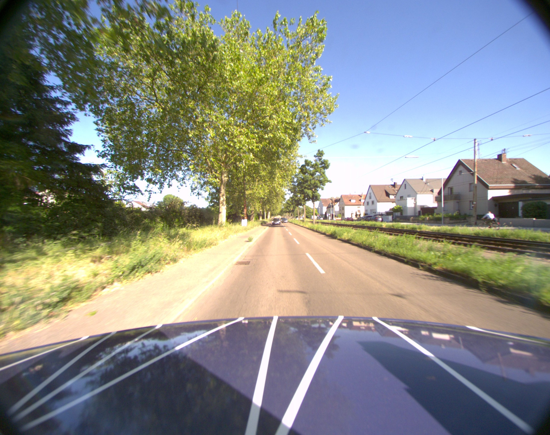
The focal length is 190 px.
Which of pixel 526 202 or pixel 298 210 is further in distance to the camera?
pixel 298 210

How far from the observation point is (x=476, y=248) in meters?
10.3

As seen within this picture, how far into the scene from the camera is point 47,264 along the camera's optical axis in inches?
197

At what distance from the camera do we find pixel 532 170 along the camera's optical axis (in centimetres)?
3049

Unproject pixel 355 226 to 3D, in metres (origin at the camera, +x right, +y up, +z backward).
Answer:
(13.62, -1.11, -33.21)

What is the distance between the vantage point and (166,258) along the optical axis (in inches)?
228

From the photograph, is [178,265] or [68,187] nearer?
[178,265]

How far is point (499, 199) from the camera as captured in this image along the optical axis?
26.9m

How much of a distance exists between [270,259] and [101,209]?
10.6 m

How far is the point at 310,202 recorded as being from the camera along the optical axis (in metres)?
32.1

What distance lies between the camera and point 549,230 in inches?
688

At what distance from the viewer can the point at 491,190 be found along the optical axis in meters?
27.7

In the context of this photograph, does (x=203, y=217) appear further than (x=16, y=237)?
Yes

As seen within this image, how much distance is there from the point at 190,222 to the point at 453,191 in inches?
1766

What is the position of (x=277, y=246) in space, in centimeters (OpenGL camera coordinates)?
(8, -172, -1227)

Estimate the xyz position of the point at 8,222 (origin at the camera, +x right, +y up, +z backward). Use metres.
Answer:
(-9.87, -0.11, -7.13)

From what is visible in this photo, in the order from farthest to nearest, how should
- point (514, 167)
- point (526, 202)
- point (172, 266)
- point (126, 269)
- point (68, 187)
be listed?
point (514, 167), point (526, 202), point (68, 187), point (172, 266), point (126, 269)

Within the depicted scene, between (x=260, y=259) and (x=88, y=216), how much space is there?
949cm

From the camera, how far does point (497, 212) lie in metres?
28.0

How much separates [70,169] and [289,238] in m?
14.0

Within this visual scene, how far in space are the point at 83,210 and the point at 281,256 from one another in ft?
34.0

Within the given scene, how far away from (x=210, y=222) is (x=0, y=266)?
22780 millimetres

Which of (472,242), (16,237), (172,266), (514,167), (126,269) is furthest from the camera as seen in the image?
(514,167)
